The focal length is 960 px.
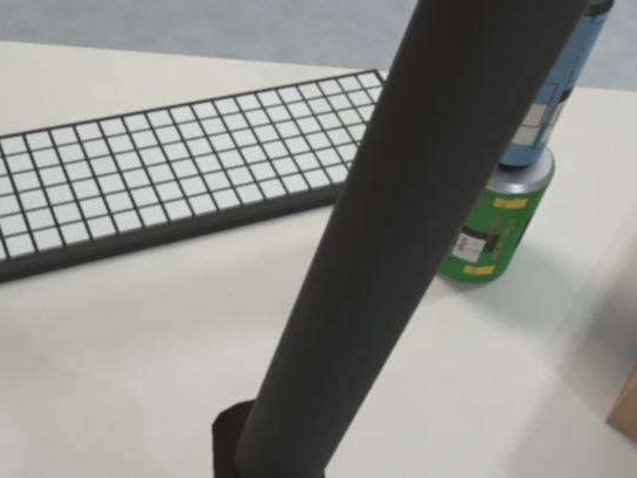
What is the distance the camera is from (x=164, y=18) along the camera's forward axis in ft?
6.88

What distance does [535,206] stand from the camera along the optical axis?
0.67 meters

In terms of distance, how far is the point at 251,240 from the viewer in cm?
71.9

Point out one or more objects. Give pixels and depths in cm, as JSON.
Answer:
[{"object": "keyboard", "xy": [153, 177], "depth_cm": 72.1}]

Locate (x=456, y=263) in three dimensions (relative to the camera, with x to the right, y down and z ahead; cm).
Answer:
(10.2, 1.8, 70.6)

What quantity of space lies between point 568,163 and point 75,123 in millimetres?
417

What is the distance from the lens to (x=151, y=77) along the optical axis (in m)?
0.82

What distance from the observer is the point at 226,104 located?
78.6 cm

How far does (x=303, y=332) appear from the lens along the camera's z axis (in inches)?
13.63

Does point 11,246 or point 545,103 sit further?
point 11,246

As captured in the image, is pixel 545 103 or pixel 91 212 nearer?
pixel 545 103

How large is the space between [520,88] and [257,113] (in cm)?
54.8

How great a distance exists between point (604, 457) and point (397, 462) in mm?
145

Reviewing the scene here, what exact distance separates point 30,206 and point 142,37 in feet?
4.68

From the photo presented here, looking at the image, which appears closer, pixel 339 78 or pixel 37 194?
pixel 37 194

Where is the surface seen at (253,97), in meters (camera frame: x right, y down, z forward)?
(-0.054, -0.117, 0.797)

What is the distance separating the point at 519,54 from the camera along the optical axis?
24.1 cm

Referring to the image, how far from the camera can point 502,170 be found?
0.65 metres
